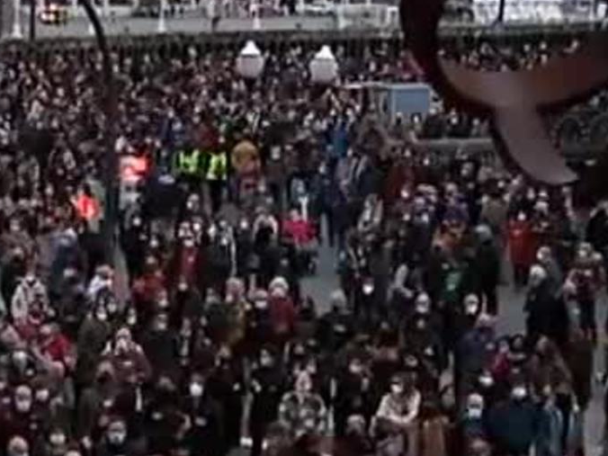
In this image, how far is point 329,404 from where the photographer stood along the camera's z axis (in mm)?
17052

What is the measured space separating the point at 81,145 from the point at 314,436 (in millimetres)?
18181

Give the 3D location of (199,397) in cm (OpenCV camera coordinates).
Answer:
(-71, 114, 1619)

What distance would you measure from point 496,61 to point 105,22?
1759cm

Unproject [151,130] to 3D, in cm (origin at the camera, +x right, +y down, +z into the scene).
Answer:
(-221, -141, 3470)

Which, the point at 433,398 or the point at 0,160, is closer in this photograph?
the point at 433,398

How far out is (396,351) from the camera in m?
17.7

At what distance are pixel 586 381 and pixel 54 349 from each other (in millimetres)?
4387

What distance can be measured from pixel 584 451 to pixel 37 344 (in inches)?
164

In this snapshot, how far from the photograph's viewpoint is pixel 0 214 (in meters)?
23.8

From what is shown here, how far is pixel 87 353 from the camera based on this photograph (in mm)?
17324

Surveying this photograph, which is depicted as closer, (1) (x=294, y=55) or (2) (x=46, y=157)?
(2) (x=46, y=157)

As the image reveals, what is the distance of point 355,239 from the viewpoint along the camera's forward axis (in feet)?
80.7

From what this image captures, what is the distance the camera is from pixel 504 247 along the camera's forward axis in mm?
27121

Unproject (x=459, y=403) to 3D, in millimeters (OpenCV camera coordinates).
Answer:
(1085, 1227, 16775)

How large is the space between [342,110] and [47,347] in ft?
70.3

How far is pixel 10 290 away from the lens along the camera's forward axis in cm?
2151

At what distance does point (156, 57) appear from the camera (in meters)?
69.8

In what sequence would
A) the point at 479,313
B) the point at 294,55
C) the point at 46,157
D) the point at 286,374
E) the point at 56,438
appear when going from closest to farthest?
the point at 56,438 → the point at 286,374 → the point at 479,313 → the point at 46,157 → the point at 294,55

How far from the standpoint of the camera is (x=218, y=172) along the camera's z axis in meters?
30.7

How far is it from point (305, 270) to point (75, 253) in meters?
4.77

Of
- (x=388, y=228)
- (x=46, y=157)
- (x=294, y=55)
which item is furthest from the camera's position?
(x=294, y=55)

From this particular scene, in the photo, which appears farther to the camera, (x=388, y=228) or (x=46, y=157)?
(x=46, y=157)
